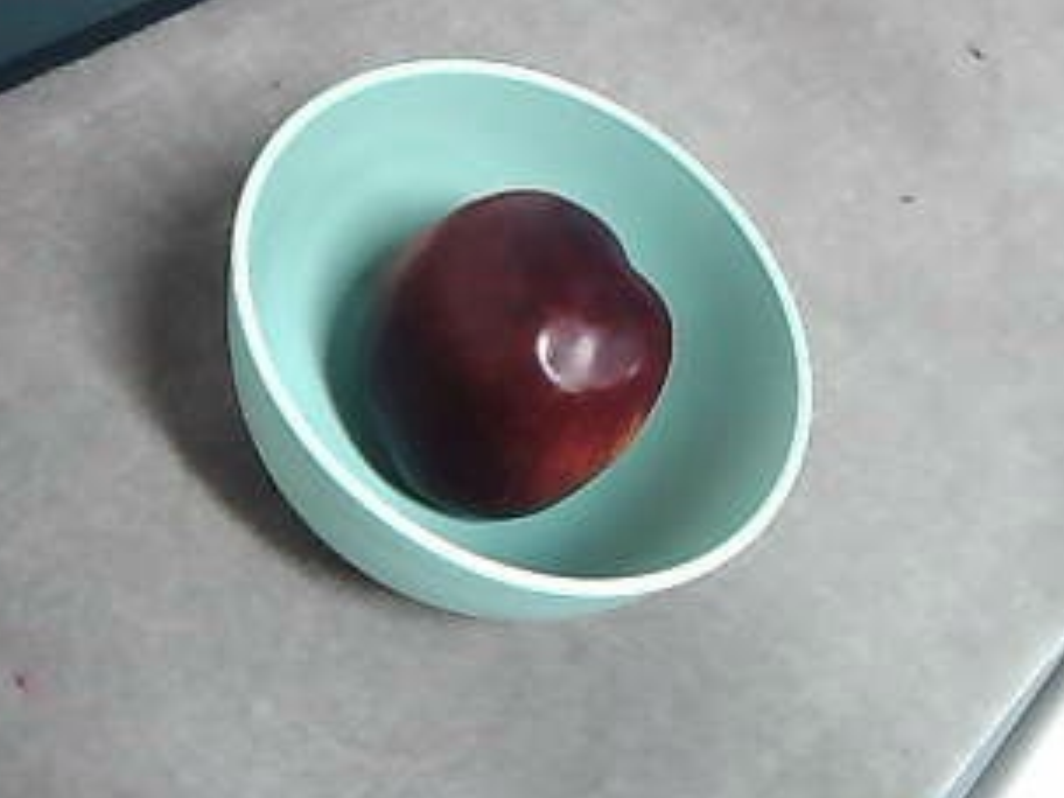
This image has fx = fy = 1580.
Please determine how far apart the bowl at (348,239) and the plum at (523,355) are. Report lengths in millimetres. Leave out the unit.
65
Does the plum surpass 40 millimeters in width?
Yep
